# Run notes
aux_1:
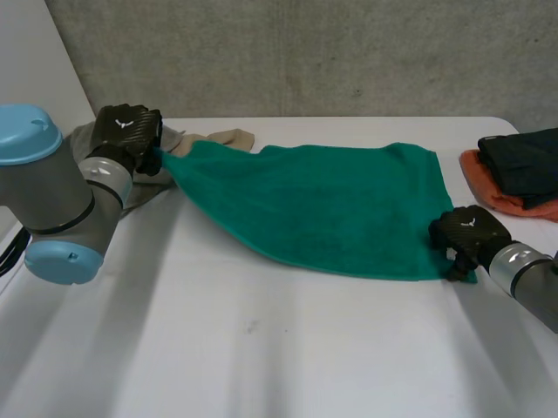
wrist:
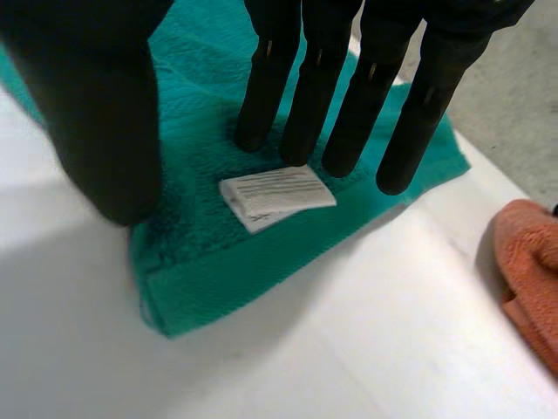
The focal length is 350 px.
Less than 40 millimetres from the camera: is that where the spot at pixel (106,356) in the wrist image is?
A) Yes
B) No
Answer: B)
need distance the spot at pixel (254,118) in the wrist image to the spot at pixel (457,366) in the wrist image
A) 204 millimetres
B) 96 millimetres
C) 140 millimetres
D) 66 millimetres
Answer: C)
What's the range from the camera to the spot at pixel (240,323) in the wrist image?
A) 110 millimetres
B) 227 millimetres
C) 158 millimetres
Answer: A)
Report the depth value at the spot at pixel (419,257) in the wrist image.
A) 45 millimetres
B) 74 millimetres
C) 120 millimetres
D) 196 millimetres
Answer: D)
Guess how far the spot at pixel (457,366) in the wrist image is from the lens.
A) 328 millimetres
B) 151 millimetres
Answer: B)
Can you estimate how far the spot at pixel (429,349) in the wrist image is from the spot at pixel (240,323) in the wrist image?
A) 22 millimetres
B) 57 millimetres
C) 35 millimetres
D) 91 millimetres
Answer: D)
